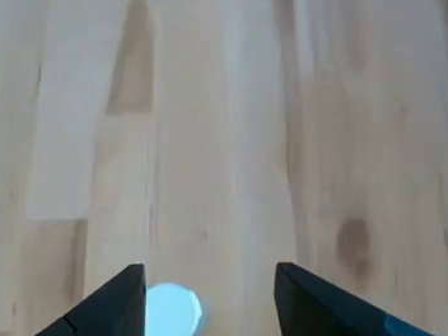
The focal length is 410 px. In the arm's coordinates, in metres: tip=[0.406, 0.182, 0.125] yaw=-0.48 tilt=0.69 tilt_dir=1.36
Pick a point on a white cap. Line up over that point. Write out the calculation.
White cap: at (172, 316)
Going straight down, the gripper lands at: (245, 310)
Gap right in the image ≈ -0.028 m
Gap up in the image ≈ -0.005 m
Image right, in the arm's axes = (cos(yaw), sin(yaw)) = (cos(-0.48), sin(-0.48)) = (0.887, -0.462)
Image up, in the arm's axes = (-sin(yaw), cos(yaw)) = (0.462, 0.887)
Move = gap right · image right + gap up · image up = -0.028 · (0.887, -0.462) + (-0.005) · (0.462, 0.887) = (-0.027, 0.009) m
Goal = tip + move = (0.406, 0.182) + (-0.027, 0.009) = (0.379, 0.191) m
Distance to move = √((-0.027)² + 0.009²) = 0.028 m
Already lined up (within 0.02 m)? 0.028 ≥ 0.02, so no
